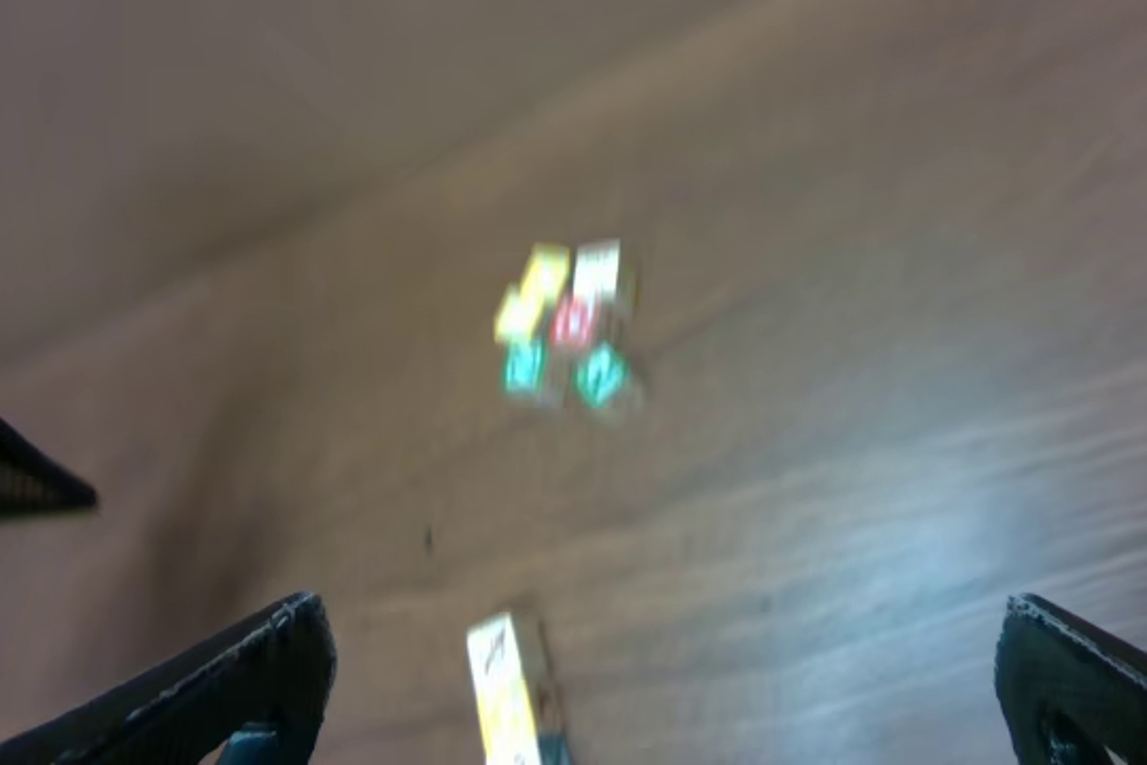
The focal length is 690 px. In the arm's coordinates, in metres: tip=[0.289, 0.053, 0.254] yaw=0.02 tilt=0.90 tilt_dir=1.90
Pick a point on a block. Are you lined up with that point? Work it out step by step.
Block: at (508, 666)
Spot straight below the gripper: (868, 669)
Gap right in the image ~ -0.176 m
Gap up in the image ~ 0.002 m
Image right, in the arm's axes = (cos(yaw), sin(yaw)) = (cos(0.02), sin(0.02)) = (1.000, 0.020)
Image up, in the arm's axes = (-sin(yaw), cos(yaw)) = (-0.020, 1.000)
Move = gap right * image right + gap up * image up = -0.176 * (1.000, 0.020) + 0.002 * (-0.020, 1.000) = (-0.176, -0.002) m
Target = tip + move = (0.289, 0.053) + (-0.176, -0.002) = (0.113, 0.051) m
Length of the move = sqrt((-0.176)**2 + (-0.002)**2) = 0.176 m
Lined up (within 0.02 m)? 0.176 >= 0.02, so no
